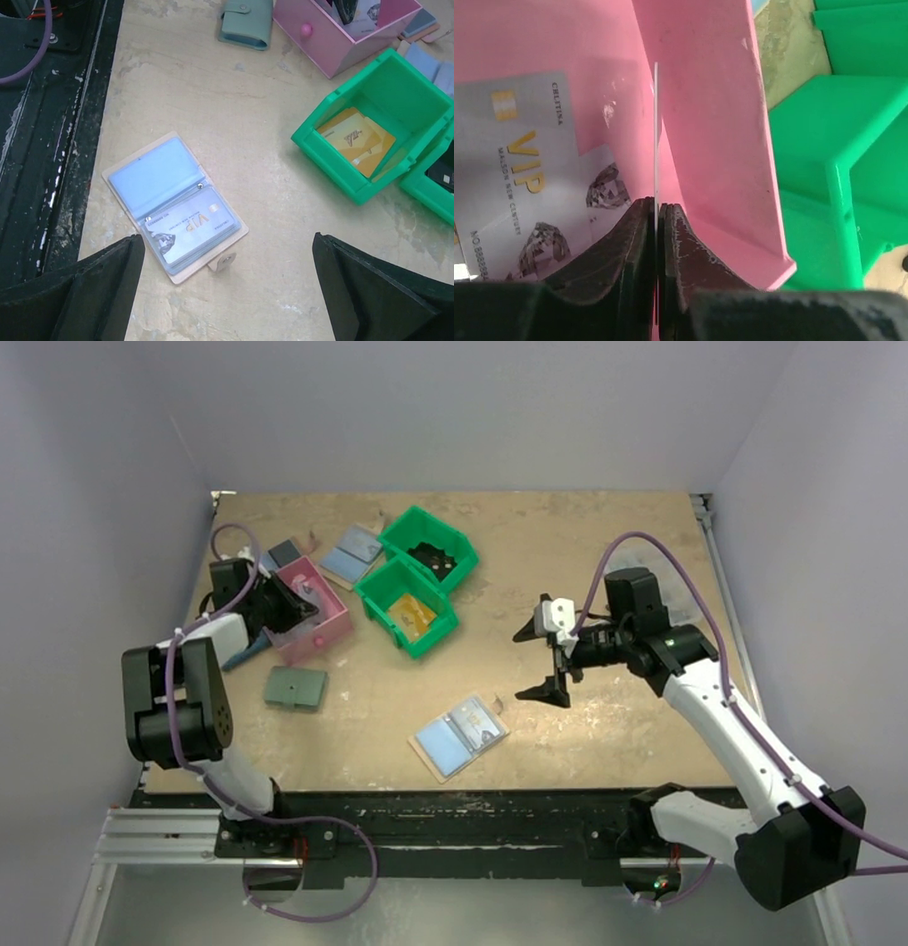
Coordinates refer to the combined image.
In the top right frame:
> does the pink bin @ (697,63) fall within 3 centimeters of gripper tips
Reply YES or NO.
NO
